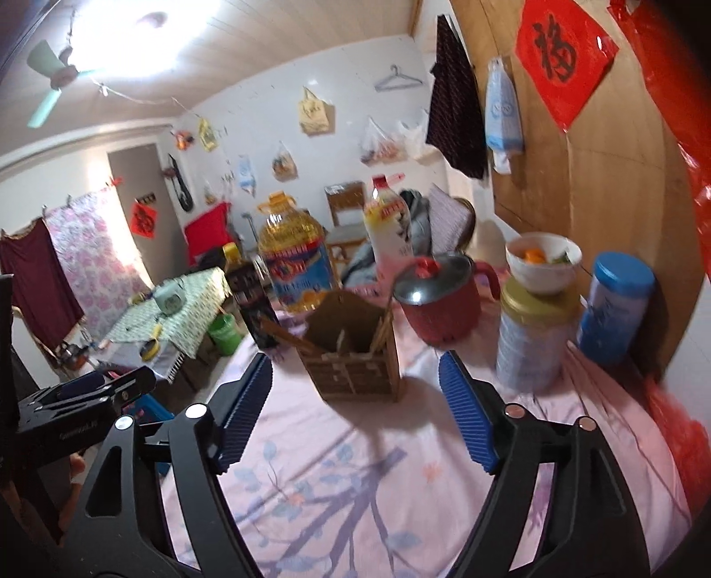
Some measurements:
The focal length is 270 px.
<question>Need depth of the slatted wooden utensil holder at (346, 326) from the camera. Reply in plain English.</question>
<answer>Along the camera's viewing axis, the slatted wooden utensil holder at (346, 326) is 44 cm out.</answer>
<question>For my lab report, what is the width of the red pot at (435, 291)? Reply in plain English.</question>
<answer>The red pot at (435, 291) is roughly 18 cm across.</answer>
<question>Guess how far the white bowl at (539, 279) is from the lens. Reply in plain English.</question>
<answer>From the viewpoint of this photo, the white bowl at (539, 279) is 29 cm away.</answer>
